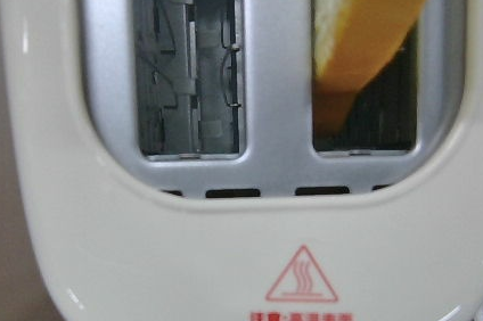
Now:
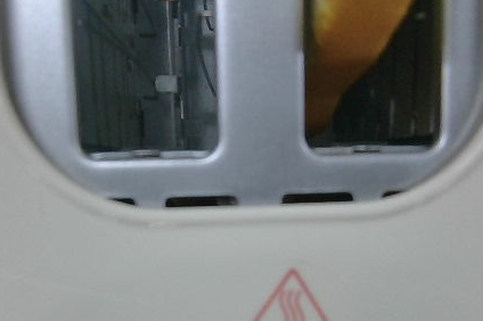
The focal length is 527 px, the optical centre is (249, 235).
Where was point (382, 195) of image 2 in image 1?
[372, 188]
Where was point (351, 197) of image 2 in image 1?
[348, 190]
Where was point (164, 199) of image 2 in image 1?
[205, 192]
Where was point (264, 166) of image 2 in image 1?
[281, 166]
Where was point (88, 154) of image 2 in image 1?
[145, 156]
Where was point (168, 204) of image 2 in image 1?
[207, 195]
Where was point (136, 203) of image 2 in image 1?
[183, 194]
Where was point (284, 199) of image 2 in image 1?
[296, 191]
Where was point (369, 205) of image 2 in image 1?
[362, 196]
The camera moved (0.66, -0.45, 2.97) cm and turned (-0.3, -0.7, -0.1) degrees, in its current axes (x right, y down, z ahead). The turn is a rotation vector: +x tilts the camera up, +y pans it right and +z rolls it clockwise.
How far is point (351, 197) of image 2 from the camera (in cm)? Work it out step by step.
Match in image 1: (348, 190)
Lens distortion: small
Without the rotation = (348, 190) rotated by (0.3, 0.7, 0.1) degrees = (355, 187)
Disparity in y = 187 − 197 = -10 px
Pixels from centre = 187 − 235 = -48 px
Depth = (focal length × move down − pixels from centre × move ahead) ÷ disparity = (527 × (-0.45) − (-48) × 2.97) ÷ (-10) = (-237.15 − (-142.56)) ÷ (-10) = -94.59 ÷ (-10) = 9.5 cm
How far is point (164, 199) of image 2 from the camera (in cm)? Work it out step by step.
Match in image 1: (205, 192)
Lens distortion: small
Without the rotation = (205, 192) rotated by (0.3, 0.7, 0.1) degrees = (212, 189)
Disparity in x = 212 − 164 = 48 px
Pixels from centre = 212 − 249 = -37 px
Depth = (focal length × move right − pixels from centre × move ahead) ÷ disparity = (527 × 0.66 − (-37) × 2.97) ÷ 48 = (347.82 − (-109.89)) ÷ 48 = 457.71 ÷ 48 = 9.5 cm
